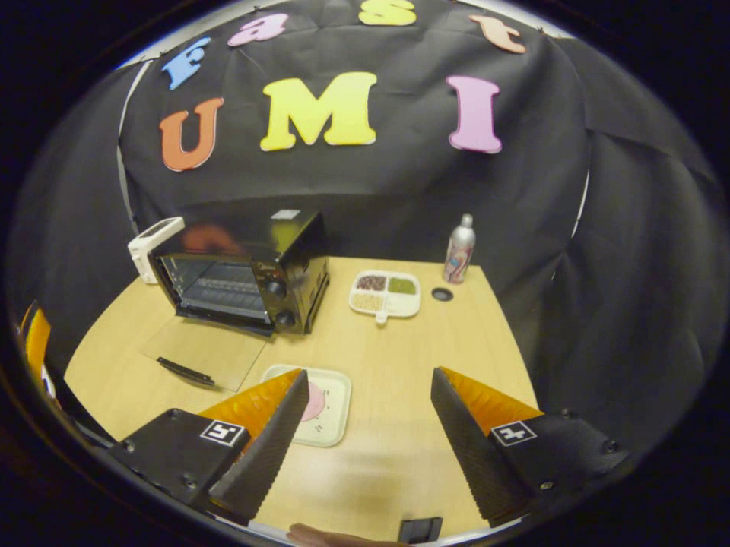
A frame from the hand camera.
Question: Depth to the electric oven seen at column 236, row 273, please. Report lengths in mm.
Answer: About 583 mm

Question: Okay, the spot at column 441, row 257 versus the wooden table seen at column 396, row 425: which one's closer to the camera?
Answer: The wooden table seen at column 396, row 425

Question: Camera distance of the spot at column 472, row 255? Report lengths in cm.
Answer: About 77.7 cm

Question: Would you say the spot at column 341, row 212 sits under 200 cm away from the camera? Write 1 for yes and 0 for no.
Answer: 1

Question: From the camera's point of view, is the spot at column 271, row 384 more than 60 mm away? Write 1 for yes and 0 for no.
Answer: 1

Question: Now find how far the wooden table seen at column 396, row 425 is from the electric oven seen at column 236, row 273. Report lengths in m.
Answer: About 0.543 m

